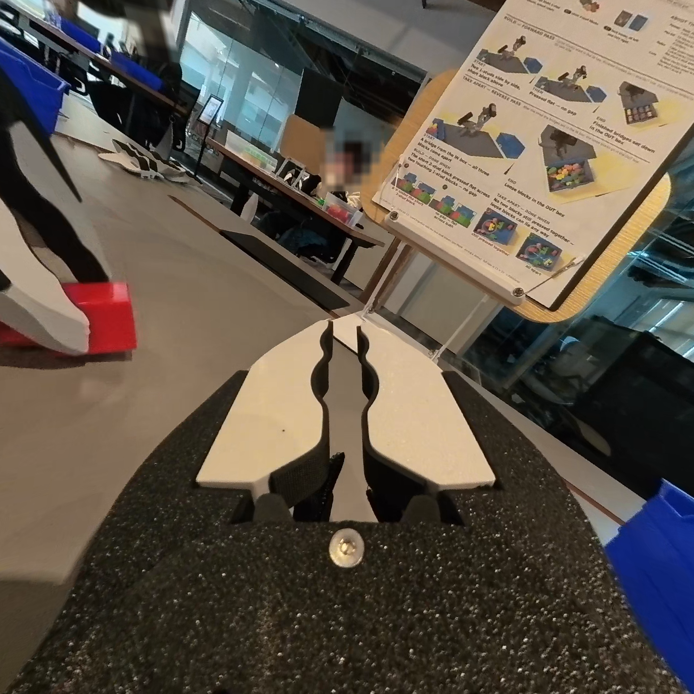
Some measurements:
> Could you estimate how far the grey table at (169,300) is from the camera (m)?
Roughly 0.26 m.
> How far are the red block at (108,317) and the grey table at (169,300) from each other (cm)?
Roughly 11 cm.
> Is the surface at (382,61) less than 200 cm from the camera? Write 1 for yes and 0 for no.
0
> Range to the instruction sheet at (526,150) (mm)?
Roughly 381 mm.
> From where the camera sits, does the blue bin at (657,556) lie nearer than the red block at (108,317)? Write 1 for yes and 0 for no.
0
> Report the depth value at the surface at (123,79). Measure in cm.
Roughly 230 cm.
